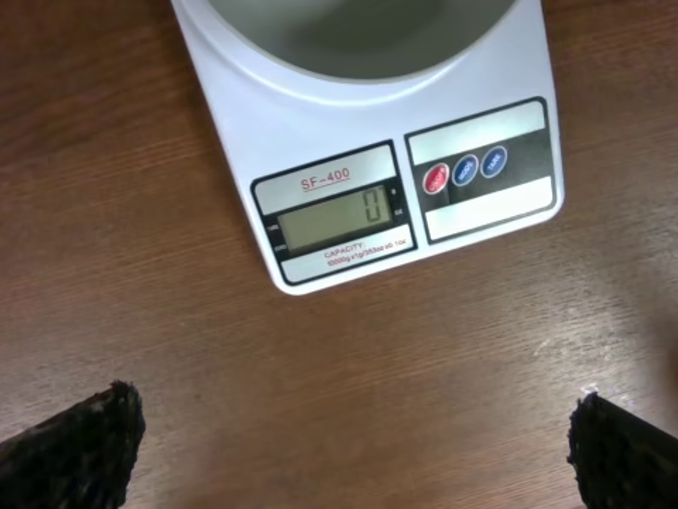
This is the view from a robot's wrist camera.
Query: Where along the depth axis is the scale seen at x=506, y=212, counting from the camera?
1. 0.226 m
2. 0.074 m
3. 0.129 m
Result: 1
Query: Work out how far the scale seen at x=506, y=212 is from the spot at pixel x=213, y=344.
1. 0.169 m
2. 0.337 m
Result: 1
Query: Looking at this photo, what's the depth of the spot at pixel x=318, y=219?
1. 0.115 m
2. 0.220 m
Result: 2
Query: In this picture, how far from the camera is the spot at pixel x=192, y=106?
1. 0.224 m
2. 0.422 m
3. 0.118 m
4. 0.797 m
Result: 1
Query: Estimate how far from the lens the spot at pixel x=315, y=31 is.
1. 0.345 m
2. 0.177 m
Result: 2
Query: Check whether the distance from the camera to the spot at pixel x=431, y=142 exceeds 0.11 m.
1. No
2. Yes
Result: 2
